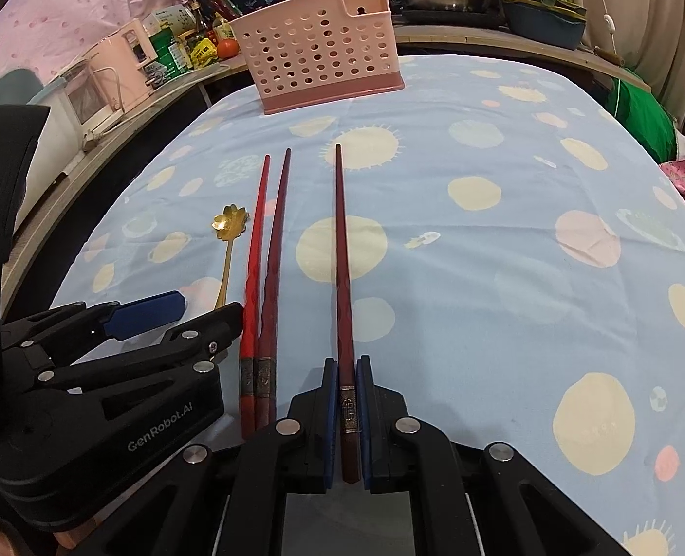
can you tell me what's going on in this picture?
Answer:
a black gripper is holding a chopstick over a table with a patterned cloth, with two more chopsticks, a small spoon and a perforated basket nearby.
From the viewpoint of this shot, is the dark red chopstick near (343, 260) under 10in away?
Answer:
yes
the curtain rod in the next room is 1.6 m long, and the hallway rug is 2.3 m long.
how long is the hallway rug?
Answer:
the hallway rug is 2.3 m long.
How far apart are point (307, 48) and the pink perforated basket near (320, 48) in real space, point to point? Tell me briefly.
Answer:
Roughly 0.6in.
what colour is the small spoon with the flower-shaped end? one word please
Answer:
gold
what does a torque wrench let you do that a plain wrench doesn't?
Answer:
it lets you tighten a bolt to a specific torque so it isn't too loose or too tight.
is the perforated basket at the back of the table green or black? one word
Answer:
pink
